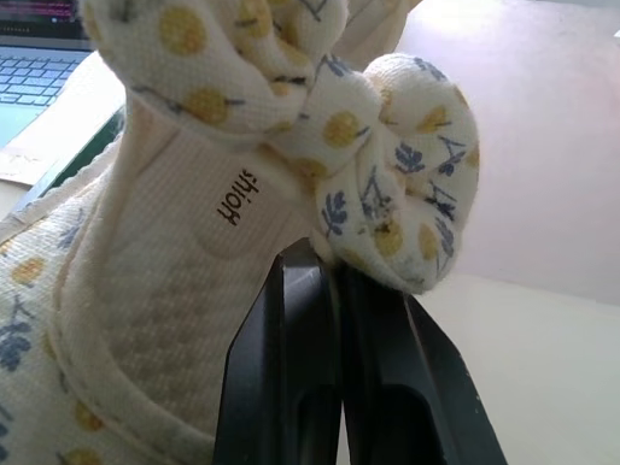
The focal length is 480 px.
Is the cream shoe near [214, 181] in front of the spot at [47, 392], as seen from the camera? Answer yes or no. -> no
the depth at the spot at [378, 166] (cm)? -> Depth: 7.0 cm.
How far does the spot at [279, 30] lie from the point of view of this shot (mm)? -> I'd estimate 62 mm.
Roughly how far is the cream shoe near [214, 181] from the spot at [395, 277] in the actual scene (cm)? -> They're about 4.5 cm apart.
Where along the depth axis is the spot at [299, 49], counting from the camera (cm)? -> The spot at [299, 49] sits about 6.2 cm away.
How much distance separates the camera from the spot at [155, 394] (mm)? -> I'd say 79 mm.
